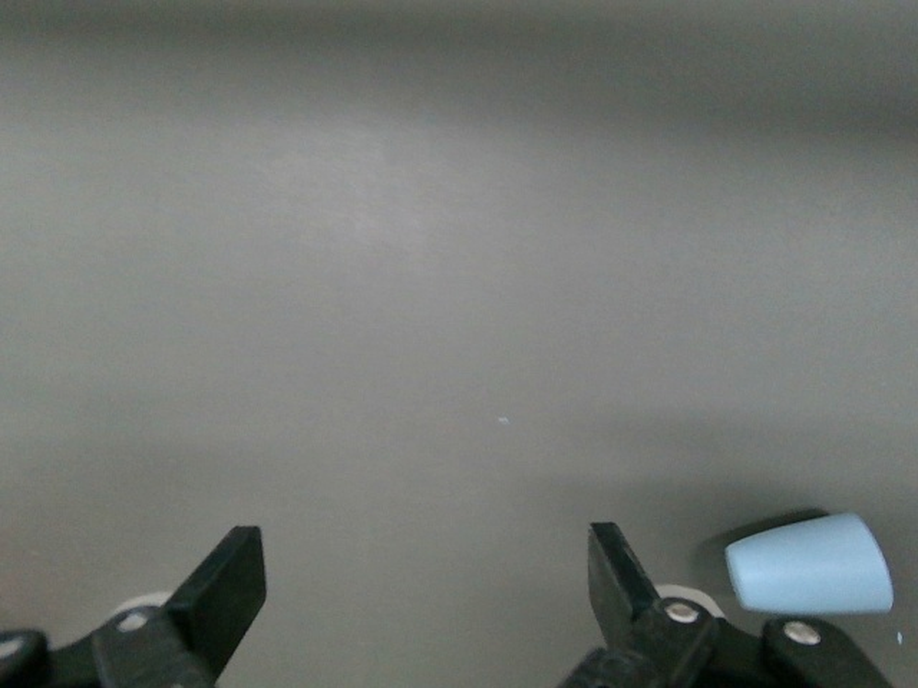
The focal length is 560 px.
image from the wrist: is it up or down to get on the light-blue cup
A) down
B) up
A
How far is the light-blue cup laterally from where the fingertips are?
A) left: 30 centimetres
B) right: 30 centimetres
B
Would a 40 centimetres advance of the TCP along its approach vector fall short of the light-blue cup?
A) No
B) Yes
A
